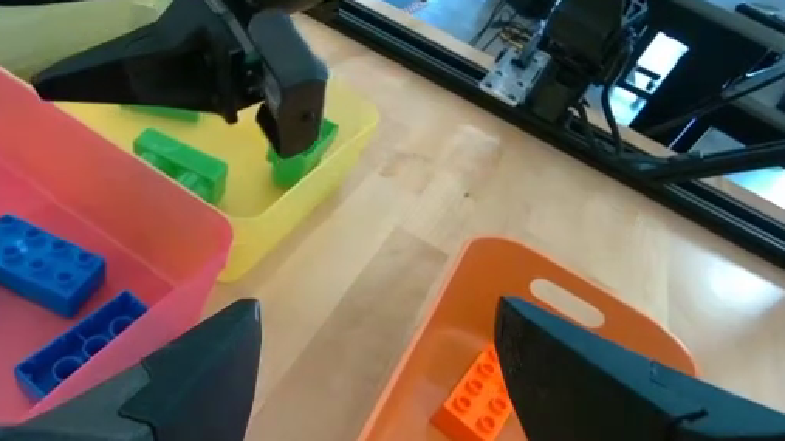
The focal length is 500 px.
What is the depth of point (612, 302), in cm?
29.0
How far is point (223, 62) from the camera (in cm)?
19.1
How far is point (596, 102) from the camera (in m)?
0.648
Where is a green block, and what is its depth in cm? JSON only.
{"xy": [188, 164], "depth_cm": 33.2}
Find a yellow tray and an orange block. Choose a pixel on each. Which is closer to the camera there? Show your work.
Yellow tray: at (25, 37), depth ≈ 36.5 cm
Orange block: at (473, 413), depth ≈ 27.5 cm
Comparison: 27.5 < 36.5
Answer: orange block
